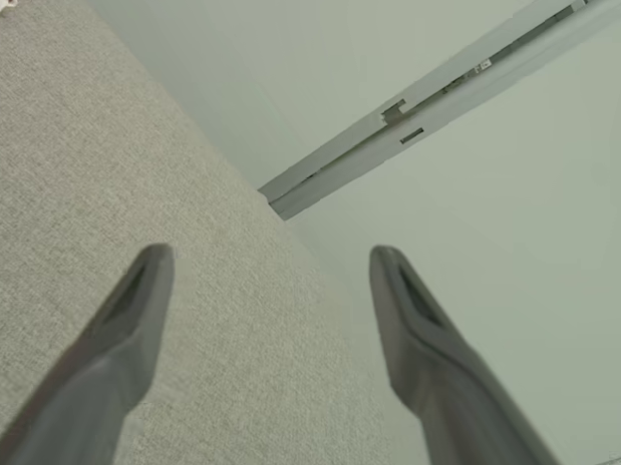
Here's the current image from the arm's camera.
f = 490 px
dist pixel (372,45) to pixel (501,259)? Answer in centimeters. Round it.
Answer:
43cm
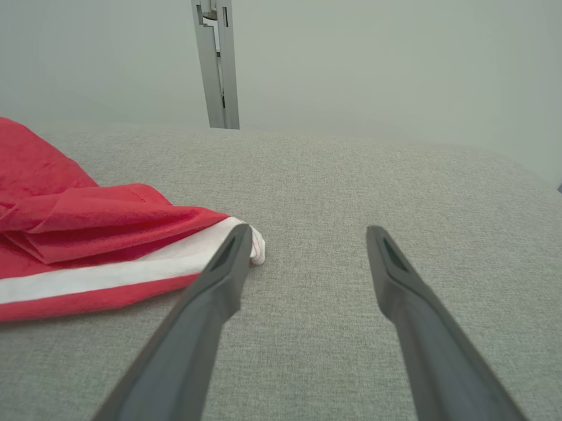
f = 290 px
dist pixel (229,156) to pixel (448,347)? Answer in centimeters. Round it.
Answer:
31cm
